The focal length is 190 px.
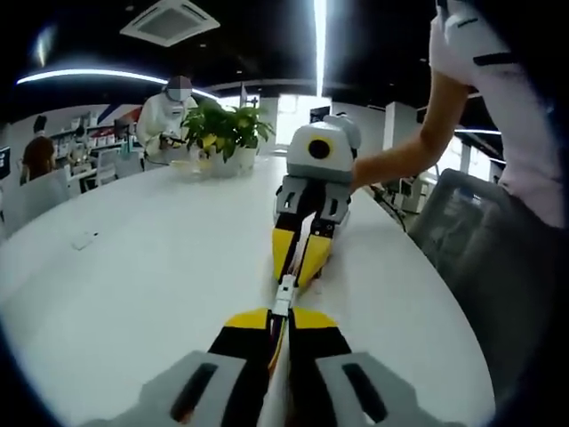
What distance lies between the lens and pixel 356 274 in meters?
0.21

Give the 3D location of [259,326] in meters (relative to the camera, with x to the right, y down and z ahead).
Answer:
(-0.014, 0.059, 0.093)

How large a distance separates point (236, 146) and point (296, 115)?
16.879ft

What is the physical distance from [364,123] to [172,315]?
5.86 meters

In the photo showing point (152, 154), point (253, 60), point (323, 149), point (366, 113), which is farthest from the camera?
point (366, 113)

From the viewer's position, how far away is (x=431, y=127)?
0.830 ft

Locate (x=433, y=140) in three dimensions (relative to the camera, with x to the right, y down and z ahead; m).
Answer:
(0.306, -0.165, 0.262)

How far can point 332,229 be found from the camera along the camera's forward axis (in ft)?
0.60

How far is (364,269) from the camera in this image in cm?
22.0

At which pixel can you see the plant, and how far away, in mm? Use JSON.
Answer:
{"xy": [224, 132], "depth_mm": 599}

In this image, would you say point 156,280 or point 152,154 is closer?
point 156,280

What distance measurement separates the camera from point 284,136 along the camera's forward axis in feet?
16.89

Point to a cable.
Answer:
[277,342]

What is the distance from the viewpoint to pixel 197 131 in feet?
1.99

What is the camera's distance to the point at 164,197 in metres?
0.43

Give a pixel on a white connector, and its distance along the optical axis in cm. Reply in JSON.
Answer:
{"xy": [285, 292], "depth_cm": 14.3}

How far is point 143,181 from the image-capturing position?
0.65 metres

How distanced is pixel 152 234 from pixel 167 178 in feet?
1.82

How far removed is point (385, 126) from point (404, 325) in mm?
5786

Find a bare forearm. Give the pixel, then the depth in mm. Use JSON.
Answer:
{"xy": [404, 156], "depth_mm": 295}

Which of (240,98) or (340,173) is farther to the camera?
(240,98)

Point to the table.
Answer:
(124, 294)

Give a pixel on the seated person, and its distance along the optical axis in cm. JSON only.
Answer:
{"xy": [169, 114], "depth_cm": 110.4}
